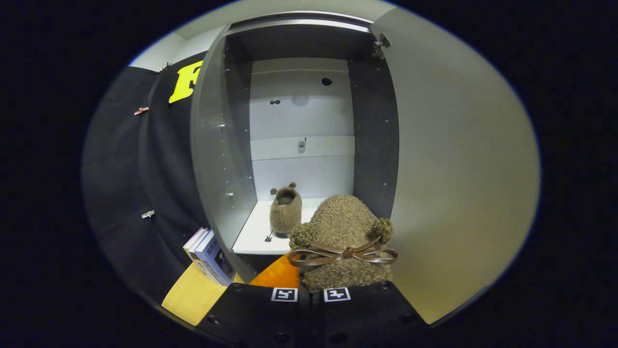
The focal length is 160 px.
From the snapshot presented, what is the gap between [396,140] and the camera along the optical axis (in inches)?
10.54

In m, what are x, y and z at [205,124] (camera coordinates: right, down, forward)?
(-0.175, -0.104, 0.199)

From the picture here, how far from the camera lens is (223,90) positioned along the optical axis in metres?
0.238

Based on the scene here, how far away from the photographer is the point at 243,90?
14.12 inches

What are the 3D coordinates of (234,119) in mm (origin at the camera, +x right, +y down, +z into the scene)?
(-191, -171, 325)

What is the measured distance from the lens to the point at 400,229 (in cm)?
27.0

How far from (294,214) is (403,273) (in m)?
0.283

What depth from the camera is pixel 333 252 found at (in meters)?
0.103

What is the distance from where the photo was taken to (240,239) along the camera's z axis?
294 mm

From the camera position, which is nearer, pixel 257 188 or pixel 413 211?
pixel 413 211

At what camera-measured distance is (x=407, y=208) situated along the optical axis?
0.250 metres

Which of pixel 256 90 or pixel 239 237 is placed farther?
pixel 256 90

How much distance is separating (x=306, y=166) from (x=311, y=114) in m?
0.200

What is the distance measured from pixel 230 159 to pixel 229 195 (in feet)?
0.291

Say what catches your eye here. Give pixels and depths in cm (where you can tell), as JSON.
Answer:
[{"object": "cabinet door", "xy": [458, 164]}, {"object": "fuzzy brown slipper", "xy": [344, 231]}, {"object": "matching slipper", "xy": [286, 211], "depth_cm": 30.1}]

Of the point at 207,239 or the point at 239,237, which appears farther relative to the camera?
the point at 207,239

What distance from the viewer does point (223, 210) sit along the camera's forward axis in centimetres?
26.4

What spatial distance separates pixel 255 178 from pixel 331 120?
34.1cm
